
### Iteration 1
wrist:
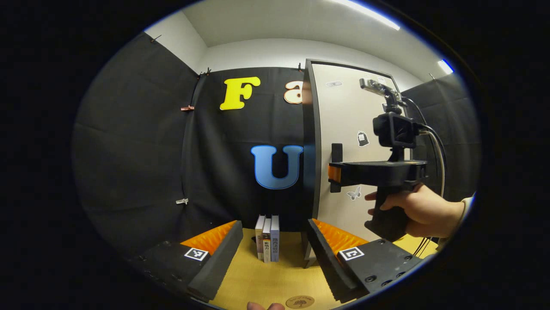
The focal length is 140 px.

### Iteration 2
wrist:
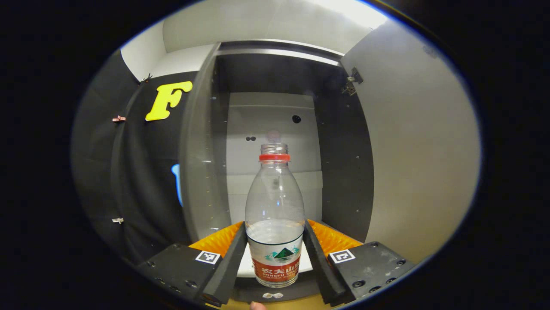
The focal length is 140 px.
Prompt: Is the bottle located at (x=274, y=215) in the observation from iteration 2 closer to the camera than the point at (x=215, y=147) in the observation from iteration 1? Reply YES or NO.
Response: YES


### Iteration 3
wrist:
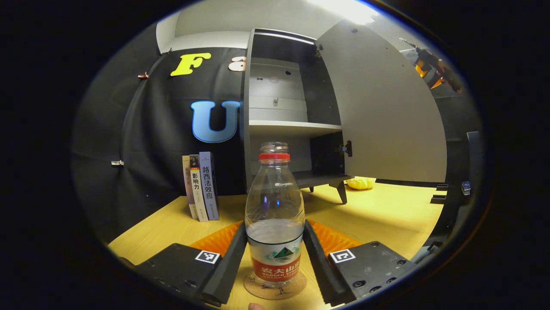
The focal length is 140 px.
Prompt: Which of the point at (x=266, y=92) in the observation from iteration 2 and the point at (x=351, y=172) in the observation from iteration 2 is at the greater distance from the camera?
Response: the point at (x=266, y=92) in the observation from iteration 2


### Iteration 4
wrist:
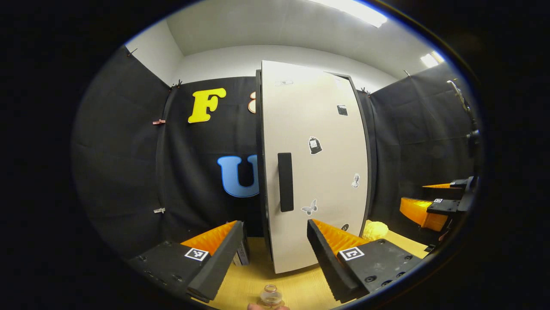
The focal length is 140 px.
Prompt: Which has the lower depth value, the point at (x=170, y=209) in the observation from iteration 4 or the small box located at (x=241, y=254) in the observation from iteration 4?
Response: the small box located at (x=241, y=254) in the observation from iteration 4

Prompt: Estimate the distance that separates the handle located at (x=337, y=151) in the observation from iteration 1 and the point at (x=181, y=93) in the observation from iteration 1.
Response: around 1000 mm


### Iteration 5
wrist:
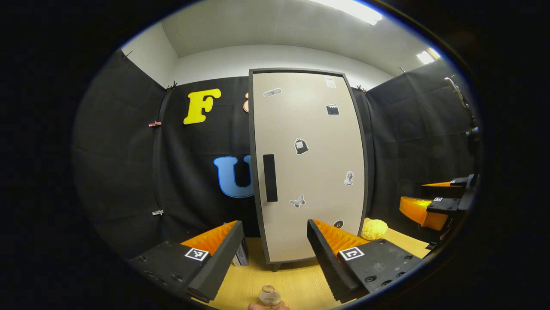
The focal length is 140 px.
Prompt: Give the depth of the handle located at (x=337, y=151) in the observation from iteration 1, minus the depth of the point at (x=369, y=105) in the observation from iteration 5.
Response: -690 mm

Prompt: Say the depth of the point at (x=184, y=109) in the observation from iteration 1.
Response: around 746 mm

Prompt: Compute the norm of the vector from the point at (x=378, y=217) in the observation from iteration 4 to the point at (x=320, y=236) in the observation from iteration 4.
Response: around 1335 mm

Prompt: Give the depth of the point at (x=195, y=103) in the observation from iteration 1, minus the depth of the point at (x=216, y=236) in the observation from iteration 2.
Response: 730 mm

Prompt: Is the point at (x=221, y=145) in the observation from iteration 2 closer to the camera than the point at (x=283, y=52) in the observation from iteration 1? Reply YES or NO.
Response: YES

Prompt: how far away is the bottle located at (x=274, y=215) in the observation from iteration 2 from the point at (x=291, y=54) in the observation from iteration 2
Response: around 396 mm

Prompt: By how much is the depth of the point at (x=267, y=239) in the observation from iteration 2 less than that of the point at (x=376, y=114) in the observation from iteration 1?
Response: 250 mm

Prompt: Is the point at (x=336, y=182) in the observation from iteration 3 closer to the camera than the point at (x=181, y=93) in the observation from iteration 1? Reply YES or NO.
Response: YES

